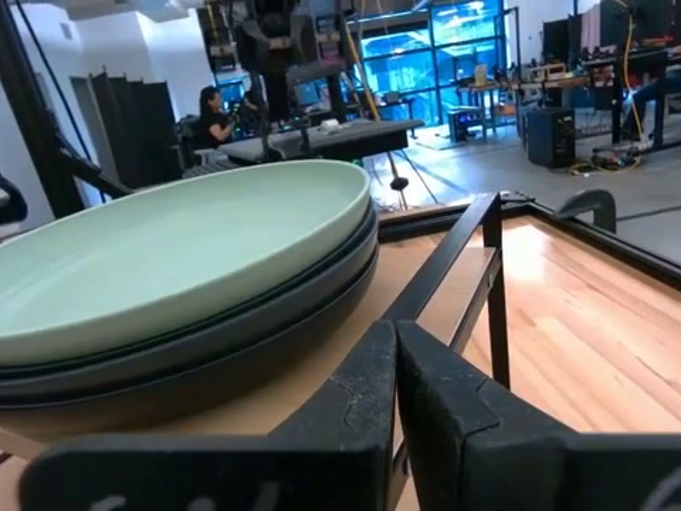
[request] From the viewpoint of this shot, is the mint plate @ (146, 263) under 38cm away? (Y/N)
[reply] Y.
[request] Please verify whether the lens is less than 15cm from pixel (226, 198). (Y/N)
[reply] N.
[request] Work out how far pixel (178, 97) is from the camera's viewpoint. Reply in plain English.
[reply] Somewhere near 491.1cm.
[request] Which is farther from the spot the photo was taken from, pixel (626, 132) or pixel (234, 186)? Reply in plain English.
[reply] The more distant is pixel (626, 132).
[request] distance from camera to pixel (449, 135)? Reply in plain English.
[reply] That's 570.3cm.
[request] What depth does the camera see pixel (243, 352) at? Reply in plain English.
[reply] About 14.7cm.
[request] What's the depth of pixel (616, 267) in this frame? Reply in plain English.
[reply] It's about 53.8cm away.
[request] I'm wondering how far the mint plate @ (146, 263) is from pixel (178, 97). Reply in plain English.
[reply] I'd say 519.3cm.
